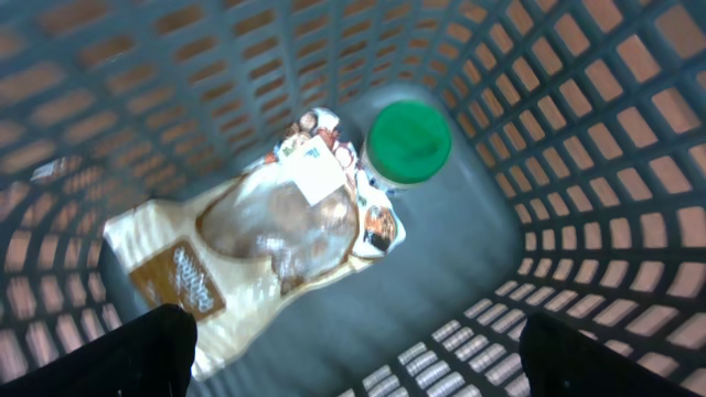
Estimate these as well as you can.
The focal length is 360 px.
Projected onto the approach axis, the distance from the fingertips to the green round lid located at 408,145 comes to 0.203 m.
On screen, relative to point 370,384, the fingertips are higher.
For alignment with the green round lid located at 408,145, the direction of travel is right.
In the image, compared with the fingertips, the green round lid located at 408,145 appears higher.
